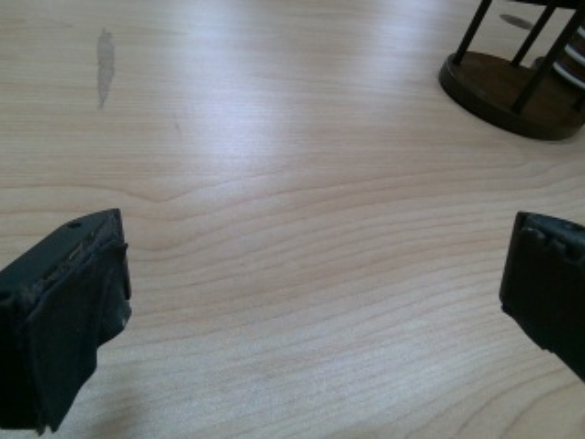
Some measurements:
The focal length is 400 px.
Operator: Which has the lower depth value, pixel (x=357, y=35) or pixel (x=52, y=22)?
Robot: Pixel (x=52, y=22)
Operator: Give an estimate of the distance between pixel (x=384, y=390) and pixel (x=520, y=238). Answer in m. Round it.
Robot: 0.07 metres
Operator: Report the depth value at pixel (x=373, y=350). Answer in m. Round it.
Robot: 0.13 metres
